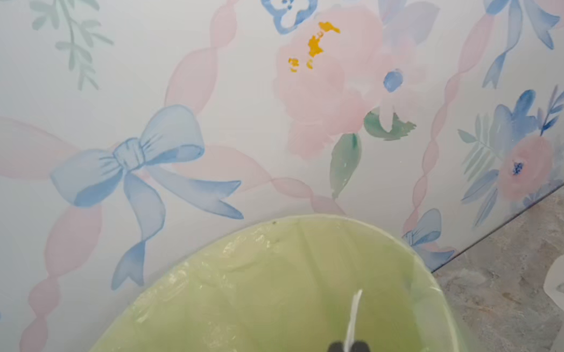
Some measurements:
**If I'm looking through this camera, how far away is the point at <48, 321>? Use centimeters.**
roughly 45.5 centimeters

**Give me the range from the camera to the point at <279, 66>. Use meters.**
roughly 0.418 meters

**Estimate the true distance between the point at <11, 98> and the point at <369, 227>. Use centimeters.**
roughly 33.4 centimeters

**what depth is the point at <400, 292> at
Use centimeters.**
roughly 29.2 centimeters

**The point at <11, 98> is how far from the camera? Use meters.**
roughly 0.368 meters

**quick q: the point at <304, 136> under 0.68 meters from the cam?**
yes

